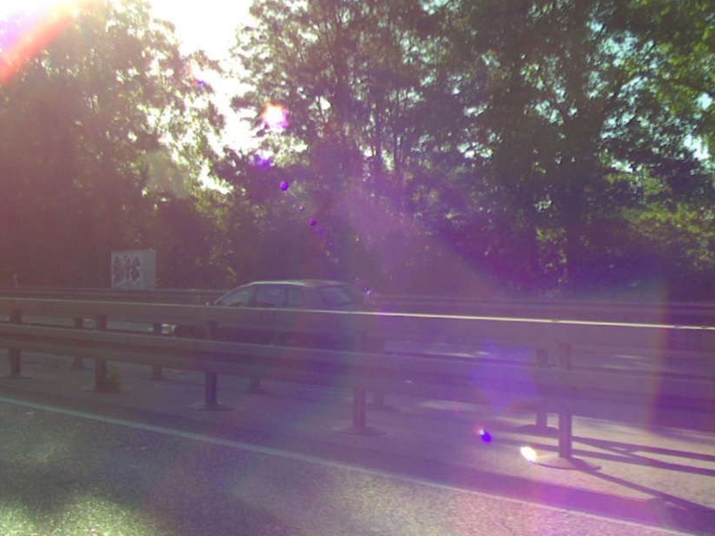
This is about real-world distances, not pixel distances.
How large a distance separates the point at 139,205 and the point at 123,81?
20.3 ft

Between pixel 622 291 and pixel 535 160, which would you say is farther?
pixel 535 160

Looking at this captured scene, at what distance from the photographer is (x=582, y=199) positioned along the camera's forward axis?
26.2 meters

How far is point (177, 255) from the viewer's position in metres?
41.6

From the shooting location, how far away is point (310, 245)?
3060 cm

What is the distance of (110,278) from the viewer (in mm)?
37021

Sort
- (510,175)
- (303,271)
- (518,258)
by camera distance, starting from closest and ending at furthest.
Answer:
(510,175) < (518,258) < (303,271)

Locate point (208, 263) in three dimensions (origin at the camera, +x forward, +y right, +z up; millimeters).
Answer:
(42010, -7280, 237)

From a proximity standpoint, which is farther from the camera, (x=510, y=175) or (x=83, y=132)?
(x=83, y=132)

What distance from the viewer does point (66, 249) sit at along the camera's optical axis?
37.3m

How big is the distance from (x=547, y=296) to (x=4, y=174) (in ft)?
100

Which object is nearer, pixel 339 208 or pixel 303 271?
pixel 339 208

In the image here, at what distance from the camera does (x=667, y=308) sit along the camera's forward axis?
19614 millimetres

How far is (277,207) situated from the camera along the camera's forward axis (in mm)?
32227

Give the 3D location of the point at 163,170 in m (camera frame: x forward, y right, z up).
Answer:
(38.41, -8.70, 4.24)

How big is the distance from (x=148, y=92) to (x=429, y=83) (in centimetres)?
1372

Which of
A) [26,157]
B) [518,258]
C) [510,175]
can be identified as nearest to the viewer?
[510,175]

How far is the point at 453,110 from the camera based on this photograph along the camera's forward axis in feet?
85.5

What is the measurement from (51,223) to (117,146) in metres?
4.49

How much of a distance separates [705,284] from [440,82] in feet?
37.4

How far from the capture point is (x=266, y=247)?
31.5 meters

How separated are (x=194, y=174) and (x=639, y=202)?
2165 centimetres

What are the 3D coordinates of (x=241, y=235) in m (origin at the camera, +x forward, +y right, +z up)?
(34.63, -4.68, 1.26)
